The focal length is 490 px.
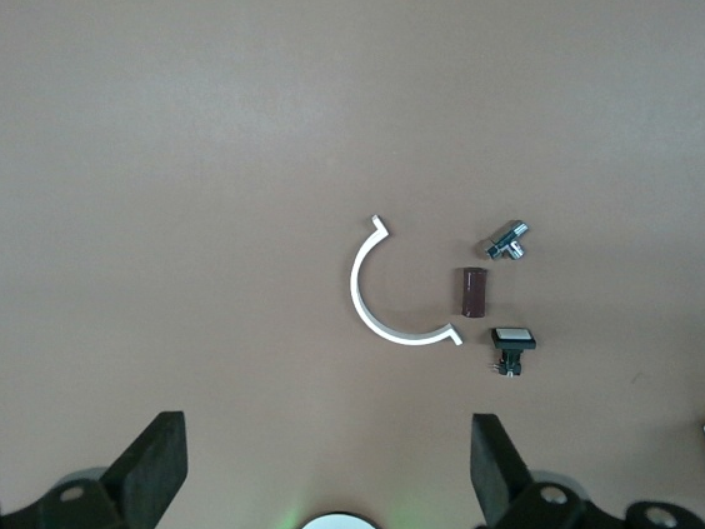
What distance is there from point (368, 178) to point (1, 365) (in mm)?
600

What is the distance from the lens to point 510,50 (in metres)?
0.575

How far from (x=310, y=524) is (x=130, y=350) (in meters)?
0.364

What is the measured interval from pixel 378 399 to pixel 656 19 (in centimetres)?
58.8

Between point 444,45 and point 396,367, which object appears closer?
point 444,45

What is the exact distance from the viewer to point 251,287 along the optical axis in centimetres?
65.9

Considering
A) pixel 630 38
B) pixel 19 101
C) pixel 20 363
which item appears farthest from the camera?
pixel 20 363

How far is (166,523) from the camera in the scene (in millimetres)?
746

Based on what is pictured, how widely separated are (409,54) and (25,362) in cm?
68.7

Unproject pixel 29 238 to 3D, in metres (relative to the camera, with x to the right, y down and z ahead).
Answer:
(-0.447, -0.036, 0.669)

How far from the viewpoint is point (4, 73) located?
0.626 meters

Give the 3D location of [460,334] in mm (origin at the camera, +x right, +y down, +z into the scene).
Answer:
(145, 94, 649)

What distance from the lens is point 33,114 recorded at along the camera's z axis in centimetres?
63.4

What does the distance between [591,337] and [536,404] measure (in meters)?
0.118

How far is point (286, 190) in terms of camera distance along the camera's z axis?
62.9cm

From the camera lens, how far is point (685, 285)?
61.5 centimetres

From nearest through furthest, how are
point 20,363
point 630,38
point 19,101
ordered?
point 630,38 → point 19,101 → point 20,363

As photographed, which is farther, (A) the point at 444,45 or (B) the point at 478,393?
(B) the point at 478,393

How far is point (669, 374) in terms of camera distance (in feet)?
2.099

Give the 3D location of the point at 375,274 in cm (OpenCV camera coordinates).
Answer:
(3.1, 1.3, 64.3)

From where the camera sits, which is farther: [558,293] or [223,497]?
[223,497]

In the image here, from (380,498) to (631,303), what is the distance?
1.456ft

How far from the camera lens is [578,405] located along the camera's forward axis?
0.658 meters
